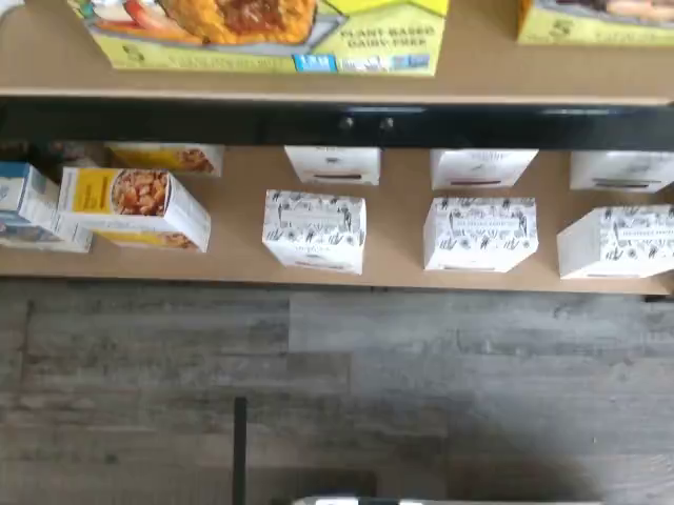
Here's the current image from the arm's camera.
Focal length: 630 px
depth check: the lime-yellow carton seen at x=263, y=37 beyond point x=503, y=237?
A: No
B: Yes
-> A
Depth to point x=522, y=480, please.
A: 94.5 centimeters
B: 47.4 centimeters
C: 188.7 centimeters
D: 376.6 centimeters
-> A
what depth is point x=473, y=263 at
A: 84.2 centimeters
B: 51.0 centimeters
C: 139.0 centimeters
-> A
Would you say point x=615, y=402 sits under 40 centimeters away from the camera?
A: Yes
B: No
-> B
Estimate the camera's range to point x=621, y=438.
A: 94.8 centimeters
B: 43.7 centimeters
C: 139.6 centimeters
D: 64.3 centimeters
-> A
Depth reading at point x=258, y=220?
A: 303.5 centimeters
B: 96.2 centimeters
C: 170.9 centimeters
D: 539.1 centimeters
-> B
